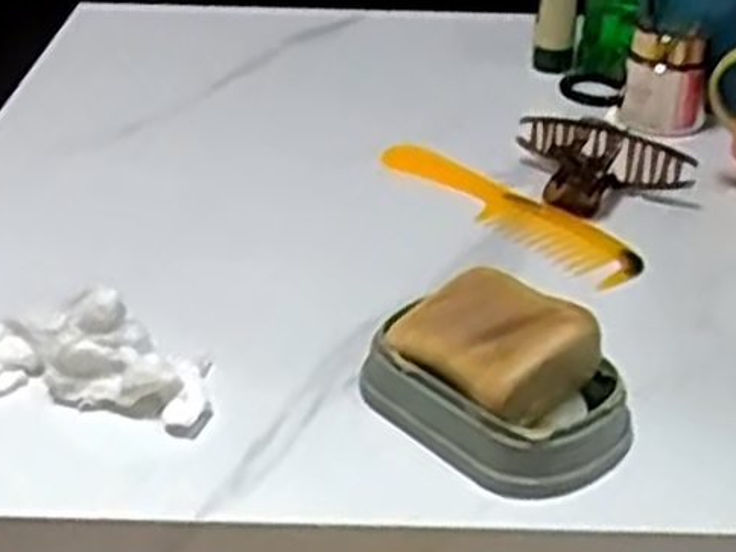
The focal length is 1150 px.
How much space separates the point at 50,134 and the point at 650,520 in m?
0.718

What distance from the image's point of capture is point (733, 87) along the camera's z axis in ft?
2.416

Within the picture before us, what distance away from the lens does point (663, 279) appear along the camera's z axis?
2.183 ft

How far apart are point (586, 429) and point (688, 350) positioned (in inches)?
5.29

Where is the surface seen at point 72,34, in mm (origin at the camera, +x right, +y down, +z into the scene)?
(-265, -216, 1039)

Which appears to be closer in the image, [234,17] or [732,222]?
[732,222]

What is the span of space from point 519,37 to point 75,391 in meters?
0.541

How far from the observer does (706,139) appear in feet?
2.605

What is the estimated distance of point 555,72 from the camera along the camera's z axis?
89.4 centimetres

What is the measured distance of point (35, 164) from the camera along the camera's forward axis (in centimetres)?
103.2

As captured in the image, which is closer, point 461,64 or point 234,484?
point 234,484

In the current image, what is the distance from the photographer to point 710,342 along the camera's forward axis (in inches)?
24.12

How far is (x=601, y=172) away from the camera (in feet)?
2.393

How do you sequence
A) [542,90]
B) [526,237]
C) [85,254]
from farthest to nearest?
[85,254] → [542,90] → [526,237]

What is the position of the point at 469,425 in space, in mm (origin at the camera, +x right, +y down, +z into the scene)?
(44, 65, 501)

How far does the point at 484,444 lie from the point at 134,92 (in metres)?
0.636

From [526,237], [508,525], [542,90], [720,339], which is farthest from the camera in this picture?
[542,90]

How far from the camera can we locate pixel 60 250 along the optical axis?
3.316ft

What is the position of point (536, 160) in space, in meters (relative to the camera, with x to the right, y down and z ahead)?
(0.112, -0.077, 0.766)

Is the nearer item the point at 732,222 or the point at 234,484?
the point at 234,484

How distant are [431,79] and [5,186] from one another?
0.392 metres

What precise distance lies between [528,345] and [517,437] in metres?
0.039

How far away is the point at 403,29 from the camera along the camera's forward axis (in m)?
0.992
